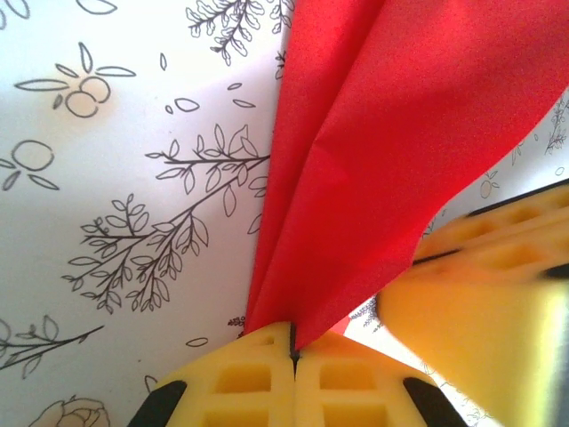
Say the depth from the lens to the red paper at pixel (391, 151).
From the lens, the red paper at pixel (391, 151) is about 8.9 cm away.
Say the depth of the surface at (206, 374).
From the lens, the surface at (206, 374) is about 6.6 cm away.
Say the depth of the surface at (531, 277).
From the lens, the surface at (531, 277) is about 6.2 cm away.
